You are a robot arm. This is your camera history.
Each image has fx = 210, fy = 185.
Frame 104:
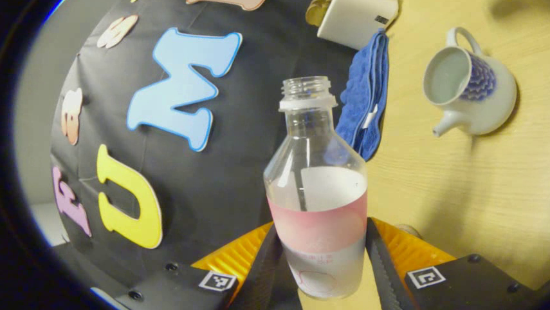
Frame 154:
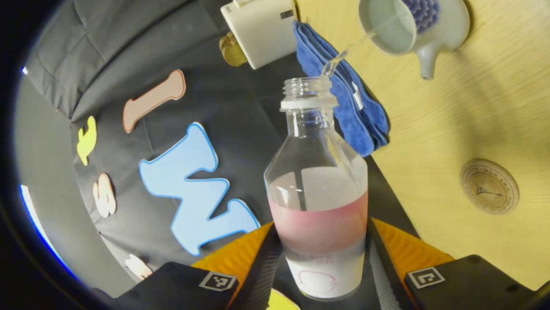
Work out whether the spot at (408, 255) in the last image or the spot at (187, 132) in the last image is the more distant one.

spot at (187, 132) in the last image

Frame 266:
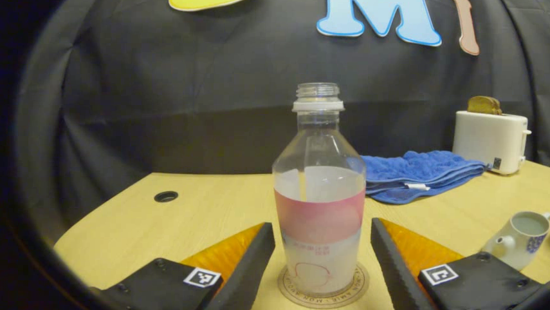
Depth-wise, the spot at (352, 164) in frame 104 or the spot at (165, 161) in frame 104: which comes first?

spot at (352, 164) in frame 104

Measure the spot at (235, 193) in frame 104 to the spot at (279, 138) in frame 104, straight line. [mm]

205

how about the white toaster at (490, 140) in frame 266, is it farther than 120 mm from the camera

Yes.

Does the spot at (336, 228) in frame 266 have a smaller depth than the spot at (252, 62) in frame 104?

Yes.

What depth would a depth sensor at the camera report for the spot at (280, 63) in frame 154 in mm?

569

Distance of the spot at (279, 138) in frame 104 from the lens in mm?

535

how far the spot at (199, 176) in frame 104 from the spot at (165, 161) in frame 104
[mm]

118

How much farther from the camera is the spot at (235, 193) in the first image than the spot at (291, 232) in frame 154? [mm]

430

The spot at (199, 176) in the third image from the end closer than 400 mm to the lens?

No.

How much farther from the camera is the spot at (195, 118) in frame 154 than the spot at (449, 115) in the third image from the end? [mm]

484

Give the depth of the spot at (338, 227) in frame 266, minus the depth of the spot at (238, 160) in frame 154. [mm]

-452

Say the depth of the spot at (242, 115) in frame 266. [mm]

477

